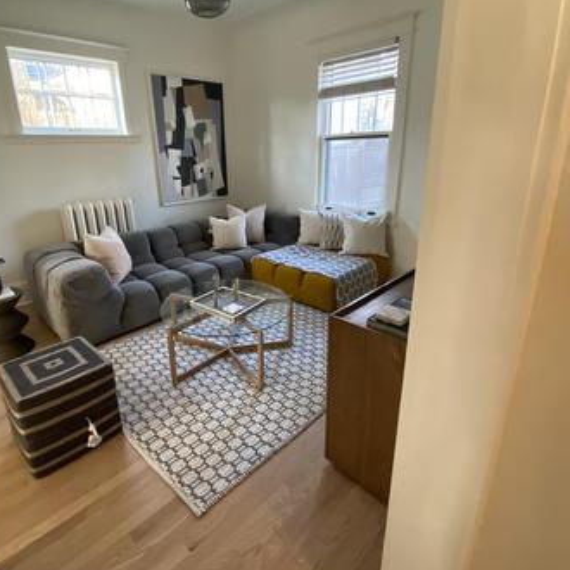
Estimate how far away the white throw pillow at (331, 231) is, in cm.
360.2
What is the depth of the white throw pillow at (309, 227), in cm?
374.2
